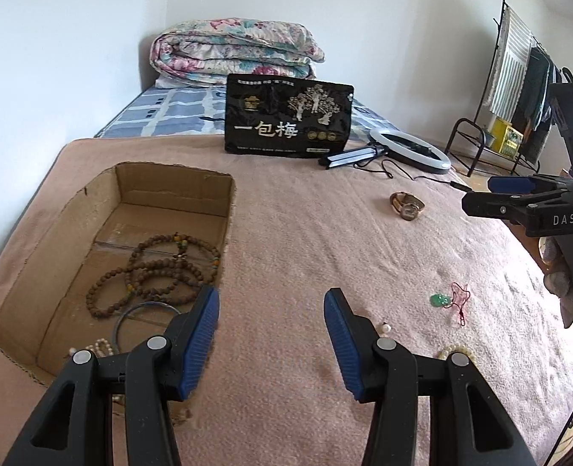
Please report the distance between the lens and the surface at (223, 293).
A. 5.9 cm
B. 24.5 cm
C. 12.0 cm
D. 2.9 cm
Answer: B. 24.5 cm
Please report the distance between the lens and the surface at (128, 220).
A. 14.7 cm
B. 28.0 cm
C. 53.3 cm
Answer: B. 28.0 cm
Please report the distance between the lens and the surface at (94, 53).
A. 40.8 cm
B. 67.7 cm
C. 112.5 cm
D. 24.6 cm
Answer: A. 40.8 cm
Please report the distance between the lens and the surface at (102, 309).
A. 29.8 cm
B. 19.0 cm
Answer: B. 19.0 cm
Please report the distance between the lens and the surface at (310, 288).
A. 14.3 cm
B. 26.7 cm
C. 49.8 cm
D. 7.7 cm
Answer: B. 26.7 cm
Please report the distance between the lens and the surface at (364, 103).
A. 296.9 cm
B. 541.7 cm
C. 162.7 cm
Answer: C. 162.7 cm
